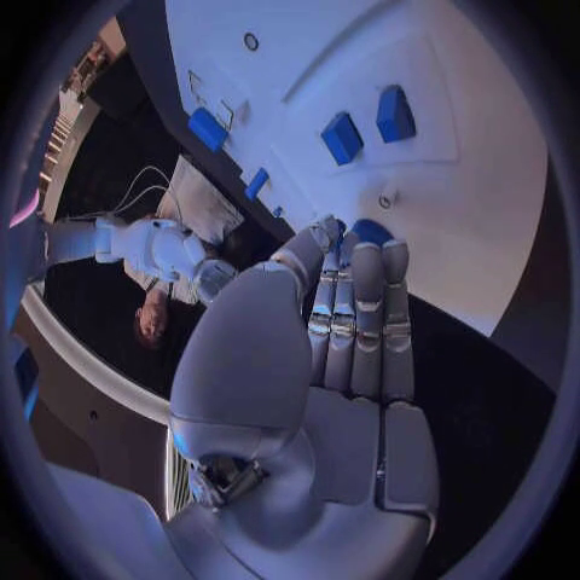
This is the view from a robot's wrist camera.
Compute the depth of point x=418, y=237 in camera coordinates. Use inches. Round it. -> 5 inches
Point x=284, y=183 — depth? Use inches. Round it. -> 9 inches
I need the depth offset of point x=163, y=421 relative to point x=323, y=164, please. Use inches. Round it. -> 44 inches
